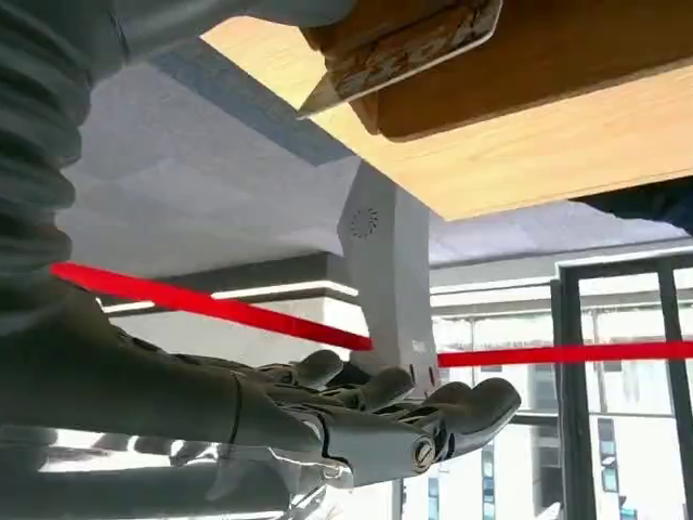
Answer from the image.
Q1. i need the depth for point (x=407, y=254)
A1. Estimated at 1.267 metres.

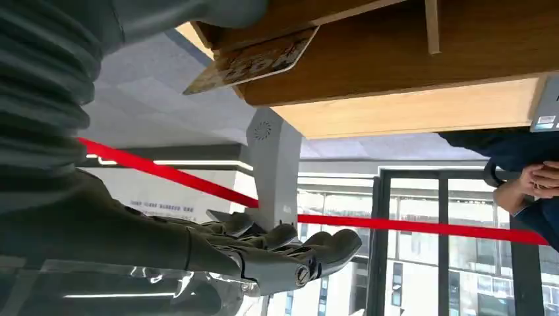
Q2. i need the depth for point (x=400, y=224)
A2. Estimated at 1.266 metres.

